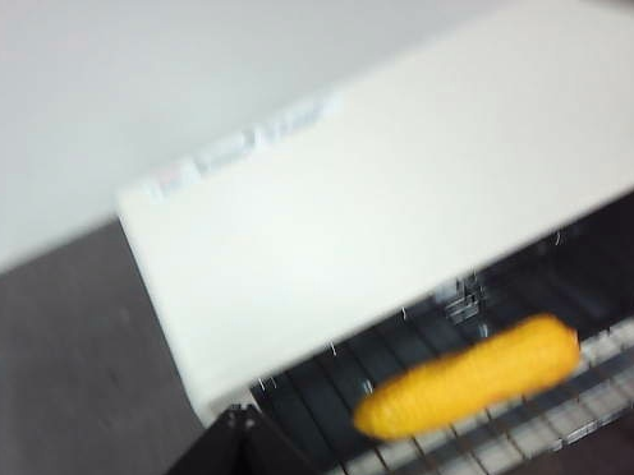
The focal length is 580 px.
How wide should I open the fingers to get around the corn?
(a) 3.7 centimetres
(b) 1.6 centimetres
(c) 1.0 centimetres
(d) 2.4 centimetres
=> a
What is the longest measurement of the corn?
(a) 7.3 centimetres
(b) 14.4 centimetres
=> b
